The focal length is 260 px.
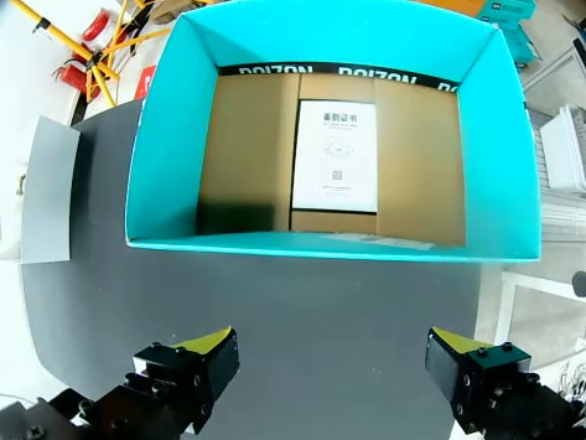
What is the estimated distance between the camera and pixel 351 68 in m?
0.336

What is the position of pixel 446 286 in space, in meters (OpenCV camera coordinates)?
(0.216, 0.093, 0.316)

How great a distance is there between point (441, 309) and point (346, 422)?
24.0 cm

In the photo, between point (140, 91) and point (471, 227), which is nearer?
point (471, 227)

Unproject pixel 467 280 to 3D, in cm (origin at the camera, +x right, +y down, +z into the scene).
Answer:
(25.2, 8.6, 31.1)

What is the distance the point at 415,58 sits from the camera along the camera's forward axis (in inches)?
11.23

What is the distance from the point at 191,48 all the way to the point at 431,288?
0.470 meters

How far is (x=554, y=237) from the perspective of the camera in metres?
0.820

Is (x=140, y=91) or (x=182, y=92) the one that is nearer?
(x=182, y=92)

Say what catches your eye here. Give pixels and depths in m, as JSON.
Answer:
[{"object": "soft grey sheen", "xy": [309, 334], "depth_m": 0.340}]

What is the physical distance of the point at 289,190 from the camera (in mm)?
355

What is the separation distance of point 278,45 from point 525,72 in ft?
6.069

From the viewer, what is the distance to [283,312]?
0.348 metres

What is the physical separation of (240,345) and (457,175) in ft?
1.334

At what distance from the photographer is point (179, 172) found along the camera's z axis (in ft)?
1.025

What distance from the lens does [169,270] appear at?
0.378 m

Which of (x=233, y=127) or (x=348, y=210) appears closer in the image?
(x=348, y=210)

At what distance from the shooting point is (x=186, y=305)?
37.0 centimetres
